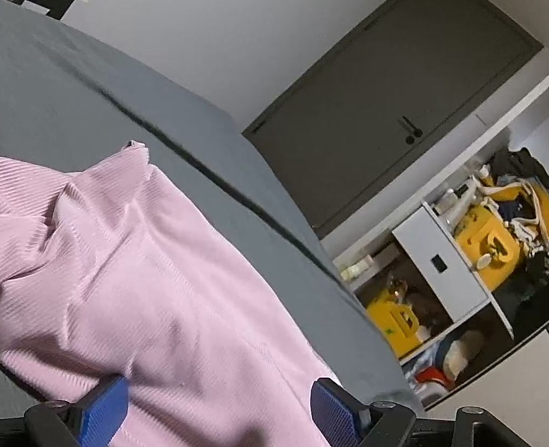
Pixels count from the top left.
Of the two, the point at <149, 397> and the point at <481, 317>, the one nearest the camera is the point at <149, 397>.
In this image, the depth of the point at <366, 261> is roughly one hundred ninety-one centimetres.
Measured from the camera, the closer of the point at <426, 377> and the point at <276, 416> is the point at <276, 416>.
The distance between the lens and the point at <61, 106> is twenty-four centimetres.
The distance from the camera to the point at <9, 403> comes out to nine centimetres.
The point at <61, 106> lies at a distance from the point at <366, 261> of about one hundred seventy-nine centimetres.
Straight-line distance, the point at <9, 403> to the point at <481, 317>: one hundred ninety-seven centimetres.
